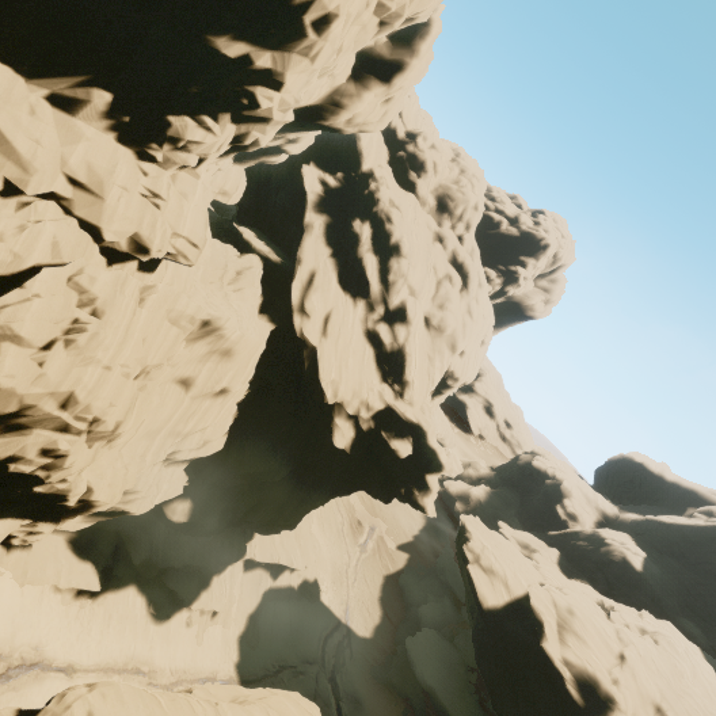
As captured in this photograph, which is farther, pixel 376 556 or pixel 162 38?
pixel 376 556

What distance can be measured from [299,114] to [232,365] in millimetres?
14637

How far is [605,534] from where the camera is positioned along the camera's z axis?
2358 inches

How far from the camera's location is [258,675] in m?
35.8

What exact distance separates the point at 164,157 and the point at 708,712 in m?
55.5

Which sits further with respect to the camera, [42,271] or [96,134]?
[96,134]

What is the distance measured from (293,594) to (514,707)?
21389mm

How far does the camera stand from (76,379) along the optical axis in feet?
52.8

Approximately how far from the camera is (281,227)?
3864cm

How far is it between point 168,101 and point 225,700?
26337mm

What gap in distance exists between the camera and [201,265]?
2806 centimetres

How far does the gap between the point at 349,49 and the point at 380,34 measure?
2418 mm

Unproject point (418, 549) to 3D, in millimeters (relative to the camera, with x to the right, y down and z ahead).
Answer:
(8697, 27176, 62347)

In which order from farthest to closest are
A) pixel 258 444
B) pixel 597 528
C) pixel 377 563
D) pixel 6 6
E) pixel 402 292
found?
pixel 597 528 > pixel 377 563 > pixel 402 292 > pixel 258 444 > pixel 6 6

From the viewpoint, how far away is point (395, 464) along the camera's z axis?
3423cm

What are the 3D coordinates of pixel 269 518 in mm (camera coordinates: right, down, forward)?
(-6906, 12546, 34649)

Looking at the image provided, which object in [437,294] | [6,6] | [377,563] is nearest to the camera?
[6,6]

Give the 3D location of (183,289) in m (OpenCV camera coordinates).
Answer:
(-9.06, -3.62, 22.81)

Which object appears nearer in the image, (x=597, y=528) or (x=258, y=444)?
(x=258, y=444)

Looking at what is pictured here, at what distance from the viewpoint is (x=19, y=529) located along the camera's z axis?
20569 mm

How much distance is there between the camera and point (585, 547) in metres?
58.5

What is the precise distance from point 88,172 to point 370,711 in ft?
156

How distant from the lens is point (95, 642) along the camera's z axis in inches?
1049
